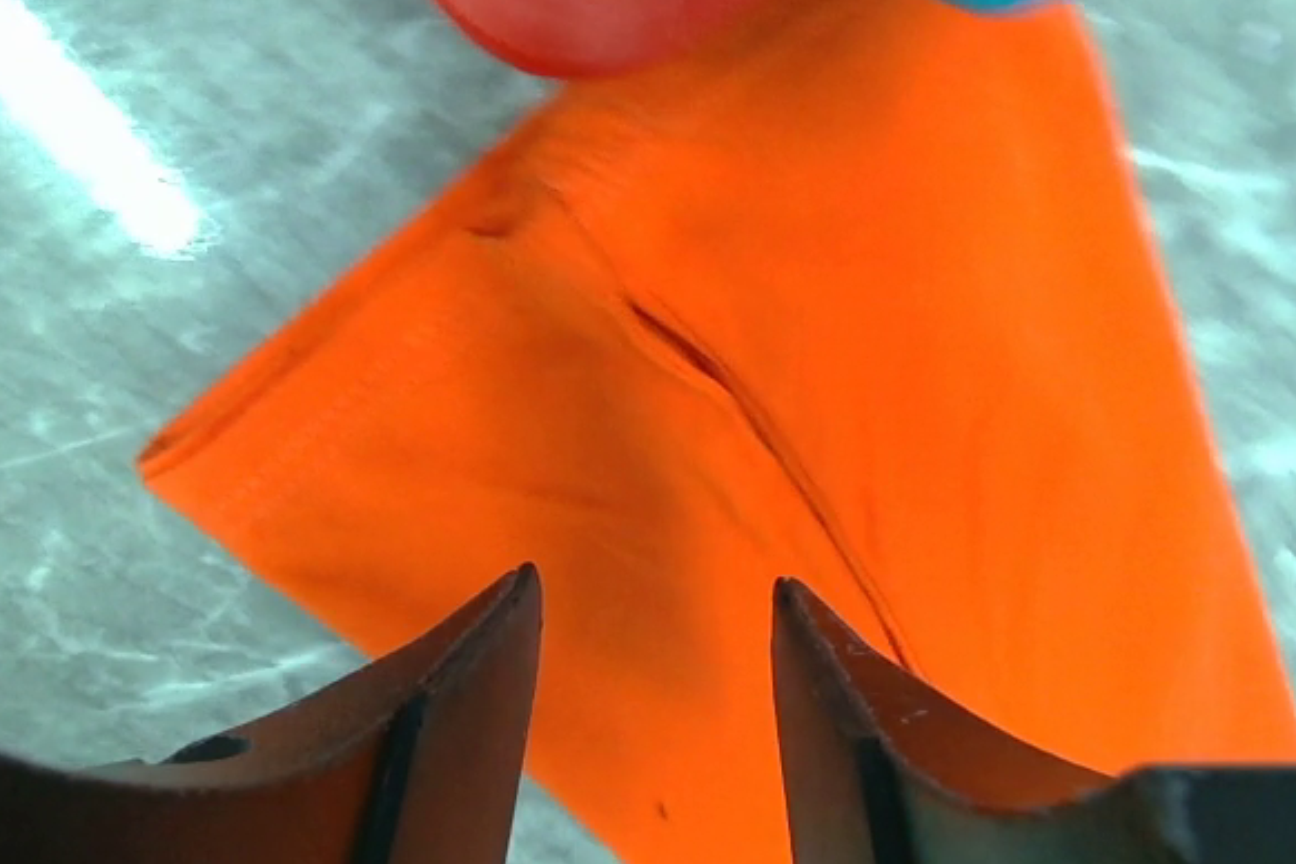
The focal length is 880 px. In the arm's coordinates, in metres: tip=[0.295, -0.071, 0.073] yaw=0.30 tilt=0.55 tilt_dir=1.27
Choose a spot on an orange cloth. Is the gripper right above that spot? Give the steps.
Orange cloth: pixel (798, 301)
Going straight down, the gripper lands at: (580, 460)
Gap right in the picture ≈ 0.051 m
Gap up in the picture ≈ 0.034 m
Picture right, in the arm's axes = (cos(yaw), sin(yaw)) = (cos(0.30), sin(0.30)) = (0.955, 0.296)
Picture up, in the arm's axes = (-sin(yaw), cos(yaw)) = (-0.296, 0.955)
Move = gap right × picture right + gap up × picture up = 0.051 × (0.955, 0.296) + 0.034 × (-0.296, 0.955) = (0.039, 0.048) m
Goal = tip + move = (0.295, -0.071) + (0.039, 0.048) = (0.334, -0.023) m
Distance to move = √(0.039² + 0.048²) = 0.062 m
Lined up (within 0.02 m)? 0.062 ≥ 0.02, so no
